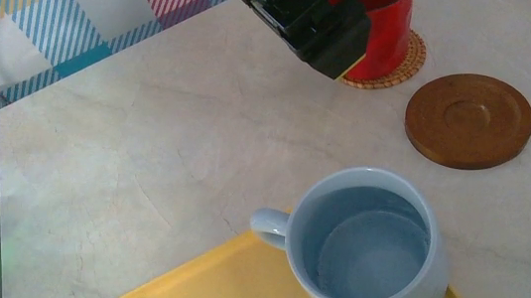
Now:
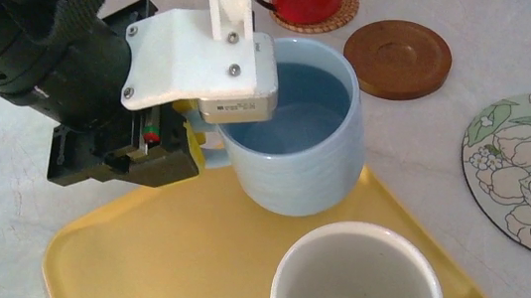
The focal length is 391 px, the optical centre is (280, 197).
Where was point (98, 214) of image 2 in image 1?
[148, 288]
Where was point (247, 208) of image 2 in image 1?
[294, 291]
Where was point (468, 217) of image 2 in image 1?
out of view
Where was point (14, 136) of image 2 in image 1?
[81, 198]
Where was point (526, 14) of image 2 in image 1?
out of view
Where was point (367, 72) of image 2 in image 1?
[432, 136]
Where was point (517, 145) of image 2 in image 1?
out of view
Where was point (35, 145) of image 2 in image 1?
[98, 208]
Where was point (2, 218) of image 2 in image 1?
[65, 282]
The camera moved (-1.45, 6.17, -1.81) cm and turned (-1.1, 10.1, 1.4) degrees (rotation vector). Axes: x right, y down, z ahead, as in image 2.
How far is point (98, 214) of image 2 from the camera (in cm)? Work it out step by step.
In image 1: (148, 288)
Lens distortion: small
Corrected for the turn = (148, 288) rotated by (1.1, -10.1, -1.4) degrees = (69, 291)
Disparity in y = 291 − 214 = 77 px
Pixels from centre = 291 − 197 = 94 px
Depth = (focal length × move down − pixels from centre × move ahead) ÷ disparity = (391 × 6.17 − 94 × (-1.81)) ÷ 77 = (2412.47 − (-170.14)) ÷ 77 = 2582.61 ÷ 77 = 33.5 cm
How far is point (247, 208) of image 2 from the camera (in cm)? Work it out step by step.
In image 1: (294, 291)
Lens distortion: small
Corrected for the turn = (294, 291) rotated by (1.1, -10.1, -1.4) degrees = (227, 284)
Disparity in y = 284 − 208 = 76 px
Pixels from centre = 284 − 197 = 87 px
Depth = (focal length × move down − pixels from centre × move ahead) ÷ disparity = (391 × 6.17 − 87 × (-1.81)) ÷ 76 = (2412.47 − (-157.47)) ÷ 76 = 2569.94 ÷ 76 = 33.8 cm
